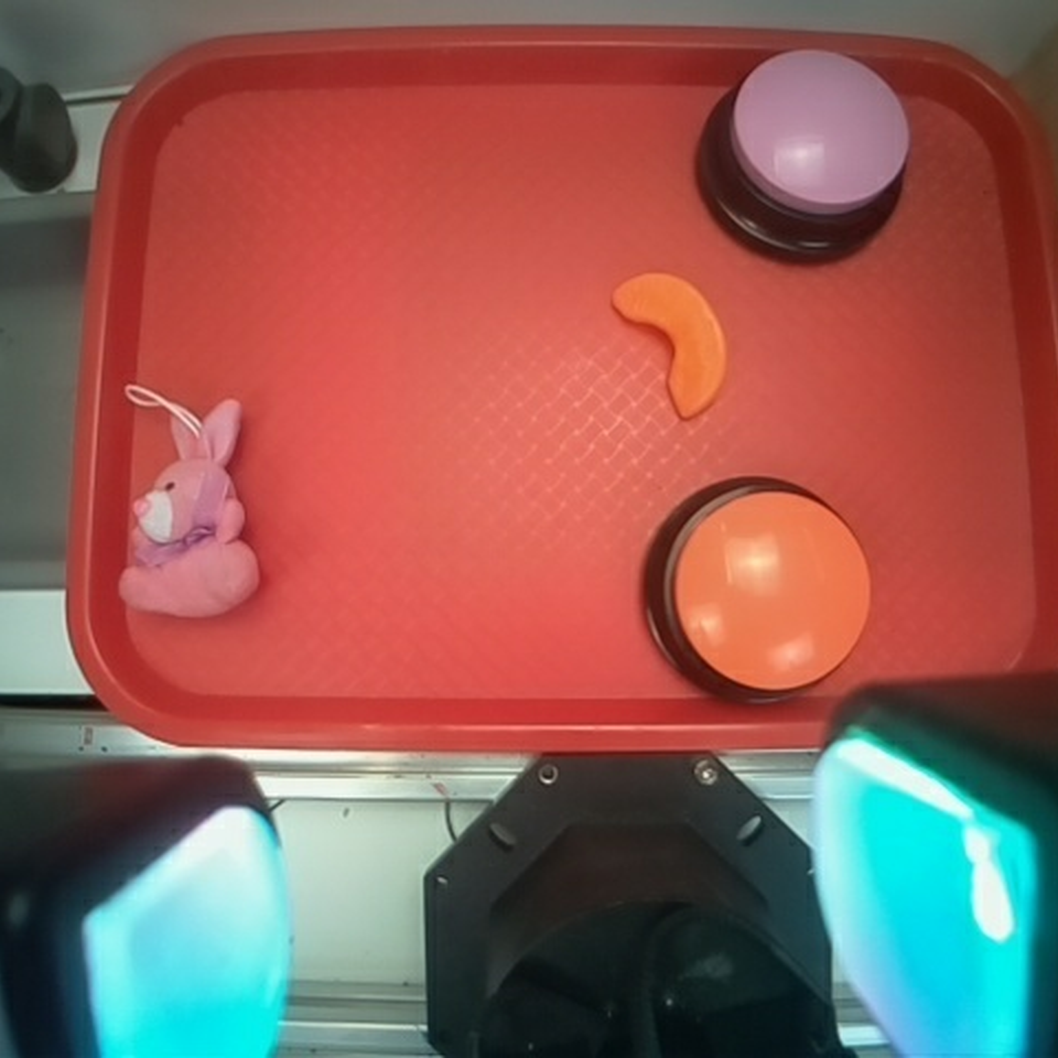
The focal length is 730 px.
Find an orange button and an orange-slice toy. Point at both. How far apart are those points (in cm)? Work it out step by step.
Orange button: at (770, 585), depth ≈ 25.5 cm
Orange-slice toy: at (677, 338), depth ≈ 28.4 cm
Offset in the image plane ≈ 9.9 cm
Depth offset = 28.4 − 25.5 = 2.9 cm
Total distance = √(offset in the image plane² + depth offset²) = √(9.9² + 2.9²) = 10.3 cm
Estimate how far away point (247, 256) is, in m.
0.297
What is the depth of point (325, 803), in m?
0.282
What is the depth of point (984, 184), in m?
0.303
